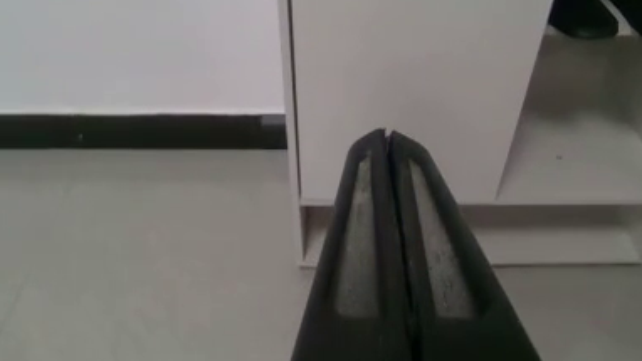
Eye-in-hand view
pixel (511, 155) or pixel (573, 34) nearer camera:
pixel (573, 34)
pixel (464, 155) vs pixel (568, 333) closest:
pixel (464, 155)
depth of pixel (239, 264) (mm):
863
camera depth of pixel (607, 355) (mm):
757
